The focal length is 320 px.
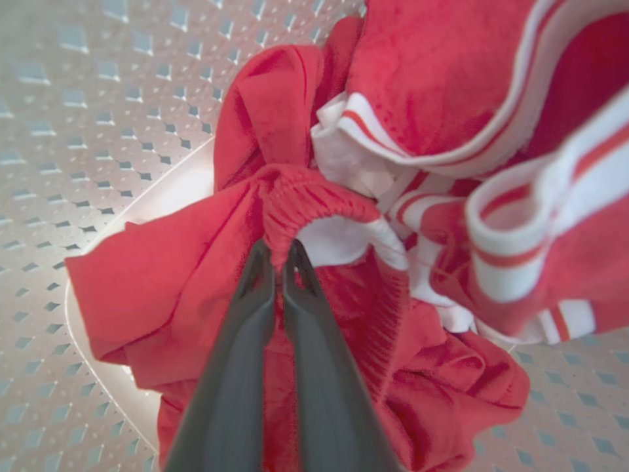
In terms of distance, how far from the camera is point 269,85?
0.118m

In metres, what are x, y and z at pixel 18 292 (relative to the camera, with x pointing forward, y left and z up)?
(0.119, 0.121, -0.023)

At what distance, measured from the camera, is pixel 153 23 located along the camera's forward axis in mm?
81

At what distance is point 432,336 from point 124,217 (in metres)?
0.149

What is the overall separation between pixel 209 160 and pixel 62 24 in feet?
0.322

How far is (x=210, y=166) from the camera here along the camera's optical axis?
164 mm

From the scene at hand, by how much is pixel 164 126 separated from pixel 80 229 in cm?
6.1

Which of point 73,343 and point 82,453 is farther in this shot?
point 73,343

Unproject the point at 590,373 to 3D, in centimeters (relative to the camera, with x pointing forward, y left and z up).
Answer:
(14.6, -12.1, -6.0)

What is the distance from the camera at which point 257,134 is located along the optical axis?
0.420 ft

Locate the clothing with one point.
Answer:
[288,197]

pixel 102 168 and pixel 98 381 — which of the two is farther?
pixel 98 381

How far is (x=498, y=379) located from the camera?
0.135 metres

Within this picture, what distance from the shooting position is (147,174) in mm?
140

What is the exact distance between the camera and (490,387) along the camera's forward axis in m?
0.133

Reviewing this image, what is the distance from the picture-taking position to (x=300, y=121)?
0.386 ft

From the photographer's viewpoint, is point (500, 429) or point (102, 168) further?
point (500, 429)
